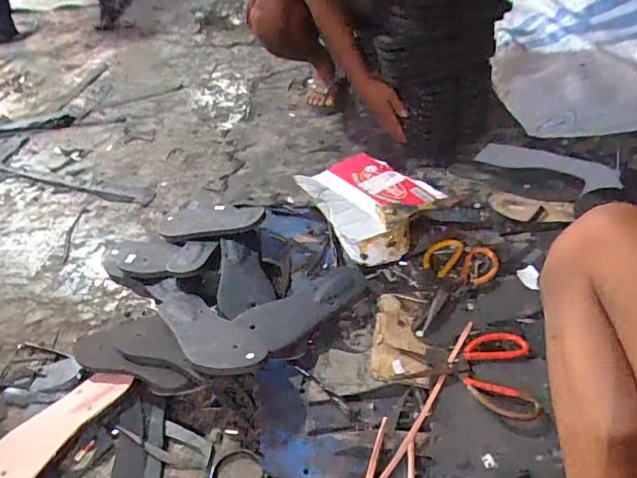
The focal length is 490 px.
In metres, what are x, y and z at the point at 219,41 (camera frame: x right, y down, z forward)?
(-0.368, -0.731, 1.801)

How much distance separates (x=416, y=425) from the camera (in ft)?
2.045

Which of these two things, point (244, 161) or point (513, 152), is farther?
point (244, 161)

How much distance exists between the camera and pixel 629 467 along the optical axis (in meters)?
0.403

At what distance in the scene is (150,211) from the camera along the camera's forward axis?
106.1cm

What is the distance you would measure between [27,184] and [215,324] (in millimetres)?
774

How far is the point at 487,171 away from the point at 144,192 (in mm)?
753

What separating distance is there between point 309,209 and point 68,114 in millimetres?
867

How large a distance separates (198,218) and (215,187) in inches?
4.94

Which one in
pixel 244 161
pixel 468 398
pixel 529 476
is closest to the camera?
pixel 529 476

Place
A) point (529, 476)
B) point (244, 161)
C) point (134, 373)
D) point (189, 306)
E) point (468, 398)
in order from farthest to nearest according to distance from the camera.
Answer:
1. point (244, 161)
2. point (189, 306)
3. point (134, 373)
4. point (468, 398)
5. point (529, 476)

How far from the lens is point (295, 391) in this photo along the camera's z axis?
686 millimetres

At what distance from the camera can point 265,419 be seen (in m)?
0.665

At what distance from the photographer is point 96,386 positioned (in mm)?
721

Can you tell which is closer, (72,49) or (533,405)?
(533,405)

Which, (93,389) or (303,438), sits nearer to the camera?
(303,438)

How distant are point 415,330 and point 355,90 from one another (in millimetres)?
804

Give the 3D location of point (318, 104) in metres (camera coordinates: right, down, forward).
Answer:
(-0.001, -0.361, 1.302)

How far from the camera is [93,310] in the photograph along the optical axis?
0.881 meters

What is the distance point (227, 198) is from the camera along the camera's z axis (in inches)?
41.42

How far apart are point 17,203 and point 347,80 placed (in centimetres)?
87.2

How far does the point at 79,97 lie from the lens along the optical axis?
1485 millimetres

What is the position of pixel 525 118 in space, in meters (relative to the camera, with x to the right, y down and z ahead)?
(0.480, -0.278, 1.126)
